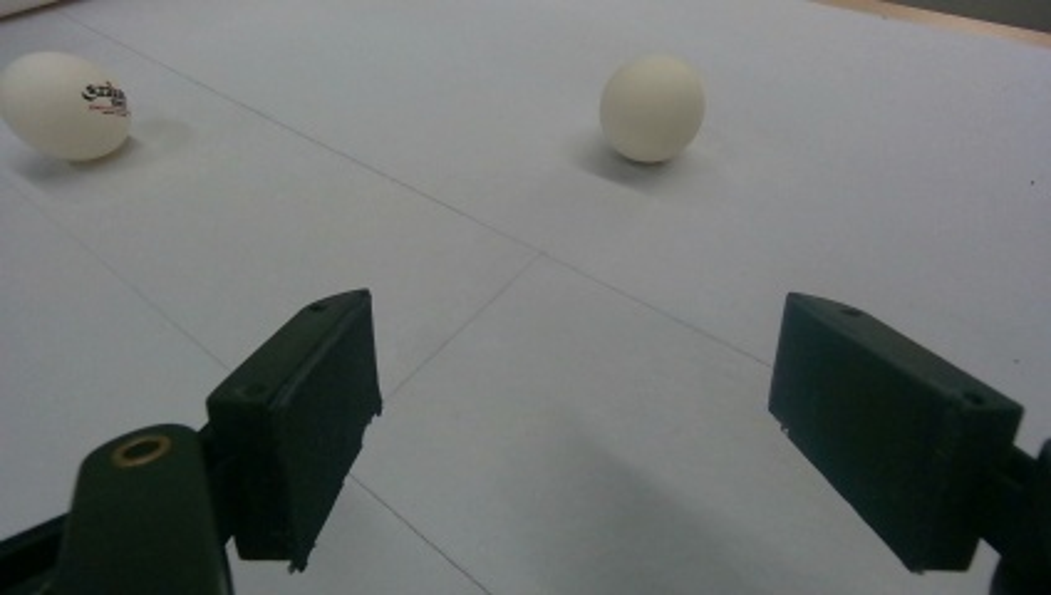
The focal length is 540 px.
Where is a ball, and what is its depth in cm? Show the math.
Pixel: (63, 102)
Opposite edges: (64, 55), (64, 157)
Apparent size = 157 - 55 = 102 px
Actual size ≈ 3.7 cm
Depth = focal length × actual size / apparent size = 540 × 3.7 / 102 = 19.6 cm
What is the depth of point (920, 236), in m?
0.189
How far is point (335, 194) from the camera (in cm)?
20.5
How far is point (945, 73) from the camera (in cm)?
27.5
